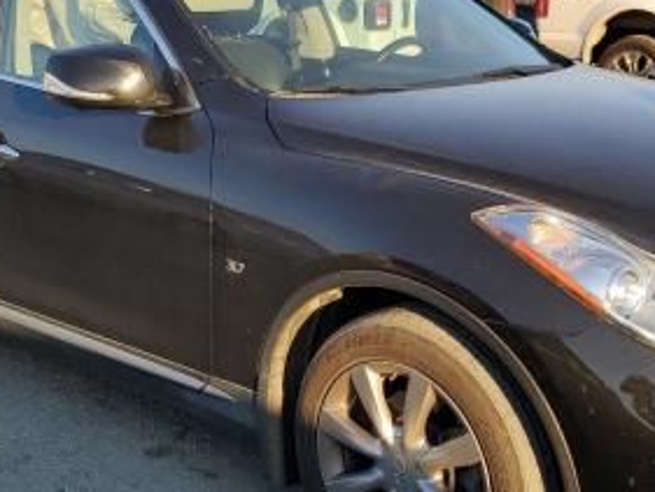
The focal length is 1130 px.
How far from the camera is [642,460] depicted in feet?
8.00

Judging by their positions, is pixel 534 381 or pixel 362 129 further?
pixel 362 129

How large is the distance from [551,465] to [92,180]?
66.8 inches

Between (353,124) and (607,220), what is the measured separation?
0.79 meters

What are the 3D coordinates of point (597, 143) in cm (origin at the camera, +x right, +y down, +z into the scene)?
(71, -27, 297)

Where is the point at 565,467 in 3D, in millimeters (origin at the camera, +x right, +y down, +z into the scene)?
(540, 503, 2541)

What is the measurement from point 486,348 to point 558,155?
560 mm

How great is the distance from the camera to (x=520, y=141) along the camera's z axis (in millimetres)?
2946

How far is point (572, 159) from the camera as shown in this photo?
9.30ft

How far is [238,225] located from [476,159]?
2.30ft

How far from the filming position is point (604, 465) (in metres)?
2.48

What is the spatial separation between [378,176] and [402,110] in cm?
38

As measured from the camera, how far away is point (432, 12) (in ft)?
13.6

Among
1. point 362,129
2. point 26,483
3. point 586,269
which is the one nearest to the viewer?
point 586,269

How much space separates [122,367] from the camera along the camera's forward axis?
3.59 m

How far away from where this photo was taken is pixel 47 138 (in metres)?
3.66

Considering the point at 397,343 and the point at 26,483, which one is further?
the point at 26,483

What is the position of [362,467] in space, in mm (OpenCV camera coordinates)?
(94, 591, 2996)

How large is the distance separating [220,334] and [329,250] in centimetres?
53

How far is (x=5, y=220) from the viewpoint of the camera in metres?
3.87

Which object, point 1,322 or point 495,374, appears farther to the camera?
point 1,322

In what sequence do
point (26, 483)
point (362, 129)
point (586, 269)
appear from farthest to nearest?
1. point (26, 483)
2. point (362, 129)
3. point (586, 269)

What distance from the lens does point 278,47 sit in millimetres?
3538
